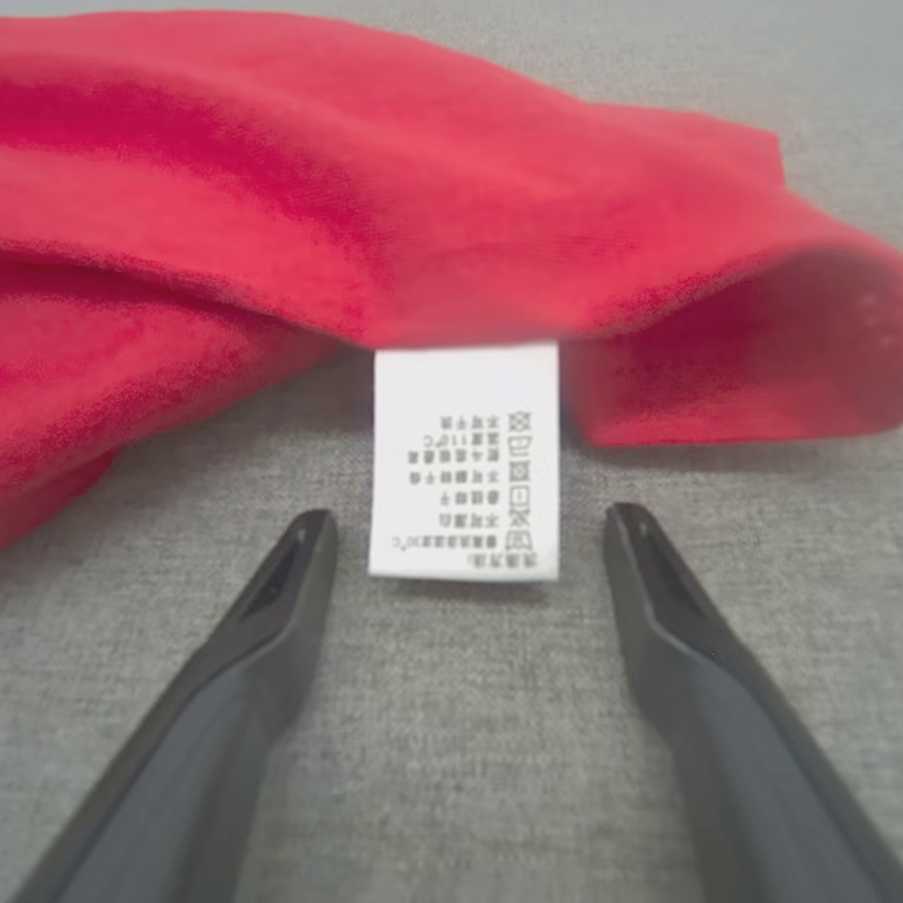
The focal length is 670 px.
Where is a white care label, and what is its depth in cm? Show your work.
Pixel: (468, 454)
Endpoints: (464, 350), (464, 581)
Size in the image = 581 − 350 = 231 px
Actual size ≈ 3.1 cm
Depth = focal length × actual size / size in the image = 670 × 3.1 / 231 = 9.0 cm
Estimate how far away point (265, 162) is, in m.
0.094
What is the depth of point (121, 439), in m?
0.092
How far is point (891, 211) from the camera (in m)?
0.134
